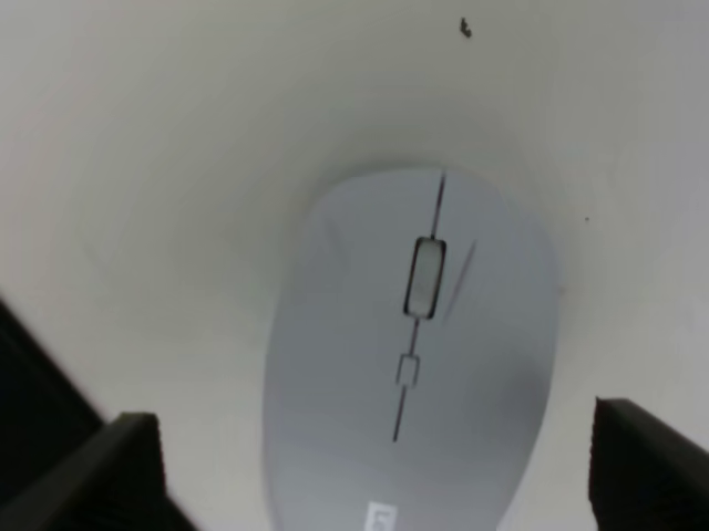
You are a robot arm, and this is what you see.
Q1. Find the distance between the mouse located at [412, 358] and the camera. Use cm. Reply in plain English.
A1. Judging by eye, the mouse located at [412, 358] is 15.8 centimeters from the camera.

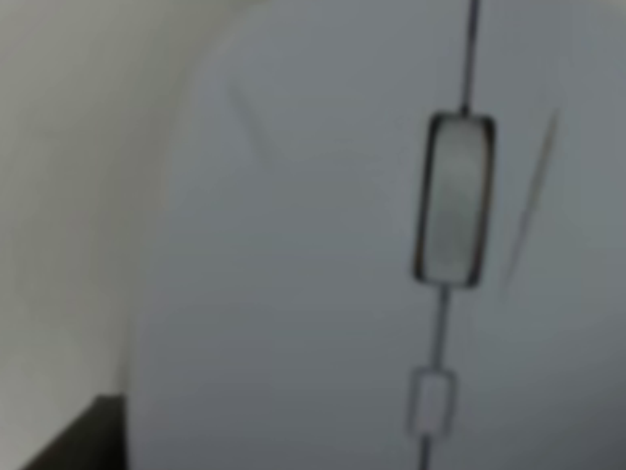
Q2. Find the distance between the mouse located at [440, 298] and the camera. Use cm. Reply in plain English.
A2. Judging by eye, the mouse located at [440, 298] is 9.9 centimeters from the camera.

